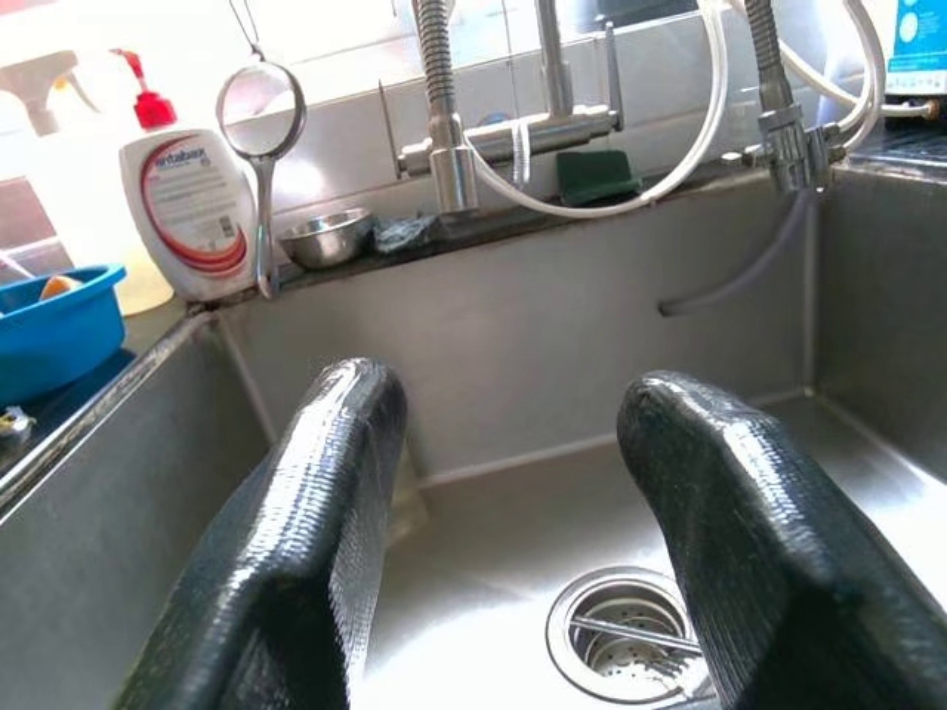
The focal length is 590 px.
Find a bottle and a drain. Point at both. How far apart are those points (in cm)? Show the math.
Bottle: at (188, 195), depth ≈ 46.7 cm
Drain: at (642, 673), depth ≈ 38.2 cm
Offset across the image ≈ 47.6 cm
Depth offset = 46.7 - 38.2 = 8.5 cm
Total distance = sqrt(offset across the image^2 + depth offset^2) = sqrt(47.6^2 + 8.5^2) = 48.4 cm
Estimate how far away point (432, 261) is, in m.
0.505
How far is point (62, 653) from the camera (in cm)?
25.9
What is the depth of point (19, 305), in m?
0.436
